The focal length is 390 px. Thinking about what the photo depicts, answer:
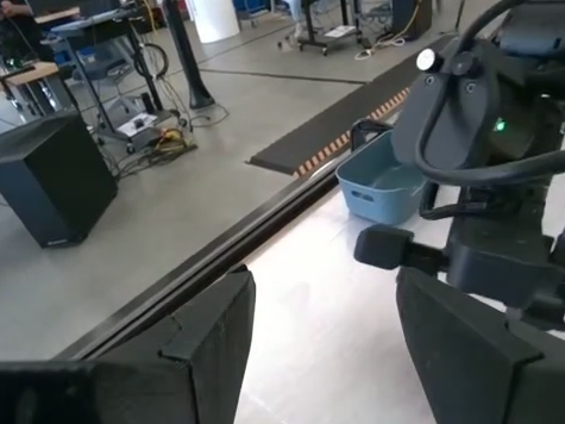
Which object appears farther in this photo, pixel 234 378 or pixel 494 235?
pixel 494 235

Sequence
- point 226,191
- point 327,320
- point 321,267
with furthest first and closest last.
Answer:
point 226,191 > point 321,267 > point 327,320

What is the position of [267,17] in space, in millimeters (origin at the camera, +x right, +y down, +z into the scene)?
(-231, -2919, 5784)

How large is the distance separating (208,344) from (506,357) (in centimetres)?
5.1

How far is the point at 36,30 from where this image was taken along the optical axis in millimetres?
2806

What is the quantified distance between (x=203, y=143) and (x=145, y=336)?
10.349 ft

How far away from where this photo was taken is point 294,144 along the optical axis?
270.6 cm

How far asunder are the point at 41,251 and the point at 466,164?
268.4cm

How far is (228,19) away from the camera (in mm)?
5370

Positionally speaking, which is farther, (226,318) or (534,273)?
(534,273)

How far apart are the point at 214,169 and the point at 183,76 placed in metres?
1.762

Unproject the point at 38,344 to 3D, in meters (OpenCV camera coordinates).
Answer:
(-1.095, 0.595, 1.736)

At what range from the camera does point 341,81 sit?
352.1 cm

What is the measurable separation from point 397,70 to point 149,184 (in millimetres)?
2349

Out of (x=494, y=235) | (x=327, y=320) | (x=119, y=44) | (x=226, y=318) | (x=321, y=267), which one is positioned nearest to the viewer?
(x=226, y=318)

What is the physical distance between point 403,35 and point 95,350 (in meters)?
4.490

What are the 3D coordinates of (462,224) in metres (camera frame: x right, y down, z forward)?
(0.120, 0.008, 0.253)

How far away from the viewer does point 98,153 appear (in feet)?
8.698

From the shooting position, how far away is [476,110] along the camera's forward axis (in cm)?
20.7

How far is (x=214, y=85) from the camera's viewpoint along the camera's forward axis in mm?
4302

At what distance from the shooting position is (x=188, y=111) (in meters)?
3.791

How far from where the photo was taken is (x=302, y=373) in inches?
14.06

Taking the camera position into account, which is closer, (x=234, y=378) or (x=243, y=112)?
(x=234, y=378)
